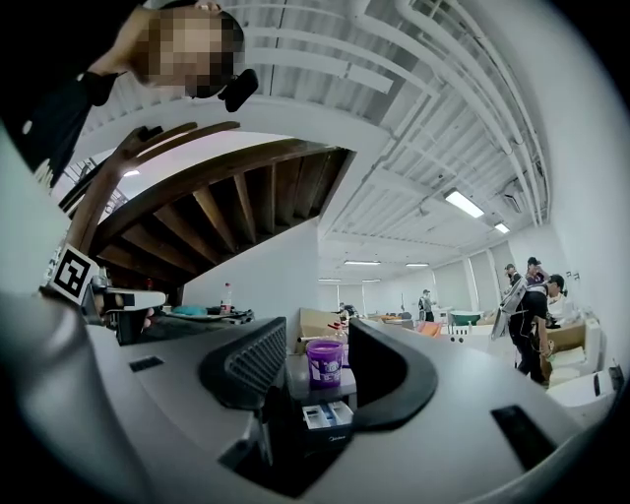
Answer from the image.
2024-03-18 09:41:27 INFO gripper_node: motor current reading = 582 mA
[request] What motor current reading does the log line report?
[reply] 582 mA
[request] What's the spatial distance between the point at (292,266) and the point at (340,206) (centimetres)? Round it. Answer in JSON.
[reply] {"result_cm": 102}
[request] The point at (231,240) to the point at (337,336), how far (centimetres)? Round it. Answer in JSON.
[reply] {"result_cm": 149}
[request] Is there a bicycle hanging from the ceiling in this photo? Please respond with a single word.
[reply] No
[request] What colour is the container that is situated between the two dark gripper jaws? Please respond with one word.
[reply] Purple
[request] Please determine how far apart the purple tub @ (324,363) and the point at (239,289) are. [centimetres] Round it. Answer in JSON.
[reply] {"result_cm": 153}
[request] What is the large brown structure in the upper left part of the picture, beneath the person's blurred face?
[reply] A wooden staircase
[request] please estimate depth for the purple tub @ (324,363)
[centimetres] Round it. Answer in JSON.
[reply] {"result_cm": 50}
